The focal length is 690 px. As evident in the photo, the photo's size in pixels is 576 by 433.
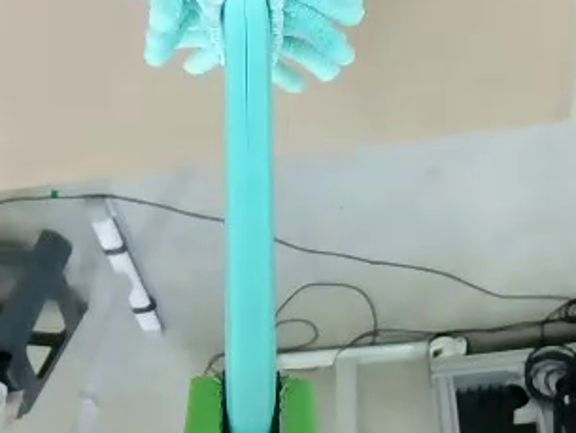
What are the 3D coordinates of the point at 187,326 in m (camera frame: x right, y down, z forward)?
(-0.289, 0.319, 1.963)

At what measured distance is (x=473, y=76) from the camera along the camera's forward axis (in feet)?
1.55

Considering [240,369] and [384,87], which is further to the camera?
[384,87]

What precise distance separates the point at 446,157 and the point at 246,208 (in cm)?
144.7

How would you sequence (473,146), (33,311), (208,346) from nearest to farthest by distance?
(473,146) → (33,311) → (208,346)

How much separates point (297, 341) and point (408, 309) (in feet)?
1.11

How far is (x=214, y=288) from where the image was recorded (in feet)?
6.10

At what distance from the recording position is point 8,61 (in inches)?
18.84

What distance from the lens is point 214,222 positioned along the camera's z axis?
1713 millimetres

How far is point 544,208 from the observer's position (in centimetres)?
160.0

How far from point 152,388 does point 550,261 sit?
129.9 cm

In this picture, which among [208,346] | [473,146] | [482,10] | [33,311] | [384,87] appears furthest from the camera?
[208,346]

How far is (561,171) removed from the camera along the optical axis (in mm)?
1528

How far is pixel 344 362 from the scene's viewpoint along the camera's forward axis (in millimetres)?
1927

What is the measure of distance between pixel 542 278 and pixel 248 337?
1.76 meters

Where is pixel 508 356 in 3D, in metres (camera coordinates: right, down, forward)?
(0.605, 0.377, 1.780)

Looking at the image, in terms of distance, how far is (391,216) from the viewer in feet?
5.40

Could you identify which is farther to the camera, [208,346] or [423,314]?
[208,346]

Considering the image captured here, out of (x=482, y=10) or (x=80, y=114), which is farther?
(x=80, y=114)

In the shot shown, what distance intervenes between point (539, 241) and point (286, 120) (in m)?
1.33

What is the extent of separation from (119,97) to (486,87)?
269 mm

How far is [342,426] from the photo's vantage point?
5.888 feet

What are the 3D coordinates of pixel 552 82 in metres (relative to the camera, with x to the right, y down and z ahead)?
(0.194, -0.098, 0.471)
